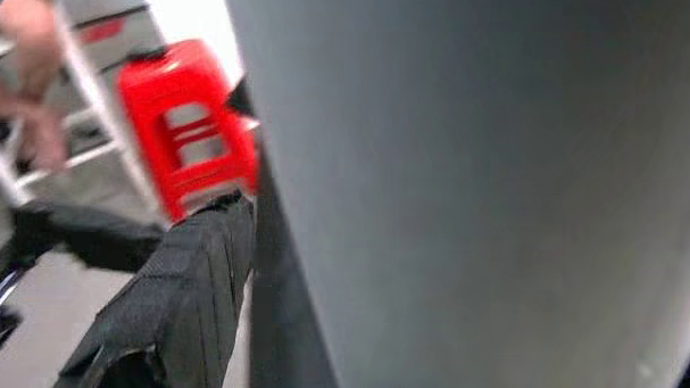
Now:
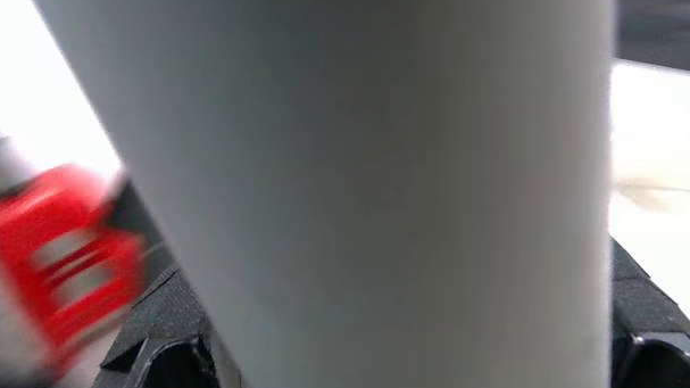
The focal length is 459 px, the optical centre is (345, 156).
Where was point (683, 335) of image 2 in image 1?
out of view
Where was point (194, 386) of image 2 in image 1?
on the gripper
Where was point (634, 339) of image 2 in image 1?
out of view
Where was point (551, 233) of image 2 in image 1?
out of view
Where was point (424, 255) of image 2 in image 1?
out of view
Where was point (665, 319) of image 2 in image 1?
out of view
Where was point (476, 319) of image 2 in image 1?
out of view
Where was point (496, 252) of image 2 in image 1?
out of view
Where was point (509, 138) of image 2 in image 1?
out of view
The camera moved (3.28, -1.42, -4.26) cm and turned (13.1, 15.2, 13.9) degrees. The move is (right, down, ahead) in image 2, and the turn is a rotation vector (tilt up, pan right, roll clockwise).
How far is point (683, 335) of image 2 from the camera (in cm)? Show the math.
In image 1: out of view, so can't triangulate
Depth ≈ 6.0 cm
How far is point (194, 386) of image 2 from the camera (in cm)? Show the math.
In image 1: it moves with the camera, so can't triangulate
Depth ≈ 6.5 cm
